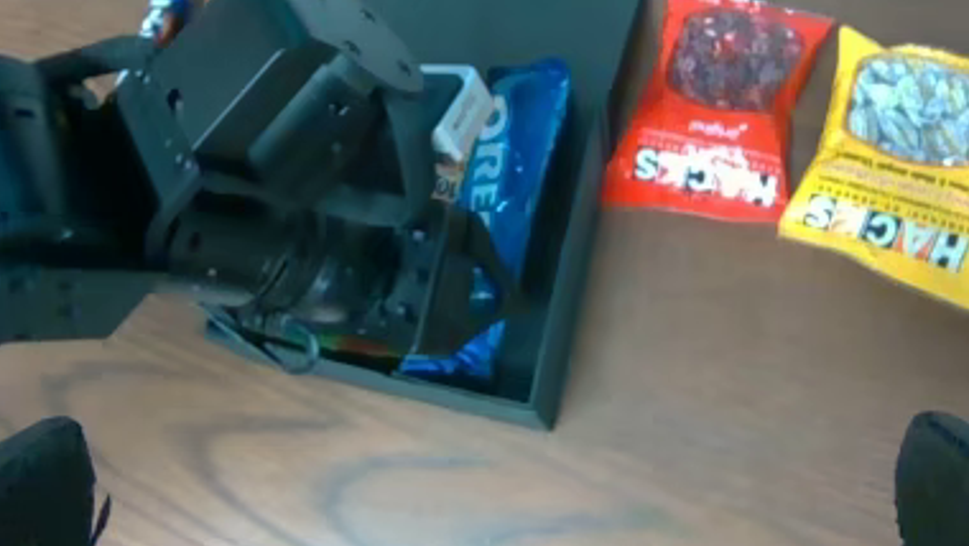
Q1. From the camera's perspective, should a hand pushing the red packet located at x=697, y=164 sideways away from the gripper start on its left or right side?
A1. left

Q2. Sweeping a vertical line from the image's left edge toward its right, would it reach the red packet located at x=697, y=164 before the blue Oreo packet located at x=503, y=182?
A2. no

